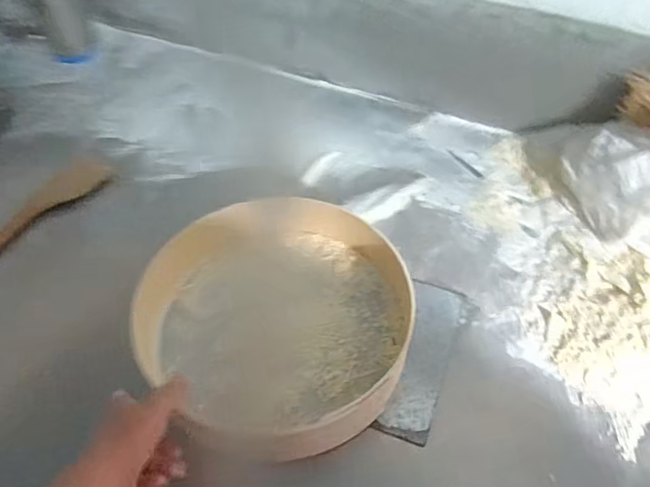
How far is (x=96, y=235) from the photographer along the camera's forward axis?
71.3 centimetres

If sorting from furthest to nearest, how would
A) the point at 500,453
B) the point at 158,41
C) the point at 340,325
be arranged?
the point at 158,41 > the point at 340,325 > the point at 500,453

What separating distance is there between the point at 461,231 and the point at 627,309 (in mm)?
218

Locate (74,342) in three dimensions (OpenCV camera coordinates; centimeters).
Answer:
(-32.8, 13.0, 67.8)

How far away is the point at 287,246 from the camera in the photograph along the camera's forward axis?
2.212 ft

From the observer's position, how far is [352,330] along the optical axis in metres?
0.611

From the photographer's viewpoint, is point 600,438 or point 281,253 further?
point 281,253

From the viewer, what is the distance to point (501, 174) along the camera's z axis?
0.776 meters

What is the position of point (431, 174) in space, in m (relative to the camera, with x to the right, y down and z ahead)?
(0.161, -0.105, 0.781)

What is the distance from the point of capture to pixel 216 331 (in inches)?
23.84

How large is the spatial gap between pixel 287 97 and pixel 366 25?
0.584ft

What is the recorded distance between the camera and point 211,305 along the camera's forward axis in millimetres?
624

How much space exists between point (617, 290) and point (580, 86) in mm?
282

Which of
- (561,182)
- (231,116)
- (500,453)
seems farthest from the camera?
(231,116)

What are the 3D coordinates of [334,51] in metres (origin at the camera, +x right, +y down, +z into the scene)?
(0.016, -0.322, 0.867)

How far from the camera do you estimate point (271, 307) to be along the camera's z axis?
2.043ft

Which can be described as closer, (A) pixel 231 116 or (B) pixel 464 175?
(B) pixel 464 175

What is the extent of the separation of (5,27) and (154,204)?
0.664 metres

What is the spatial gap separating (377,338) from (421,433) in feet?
0.372

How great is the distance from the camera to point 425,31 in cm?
77.4

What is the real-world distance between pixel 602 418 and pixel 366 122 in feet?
1.779

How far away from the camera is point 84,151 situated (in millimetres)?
821
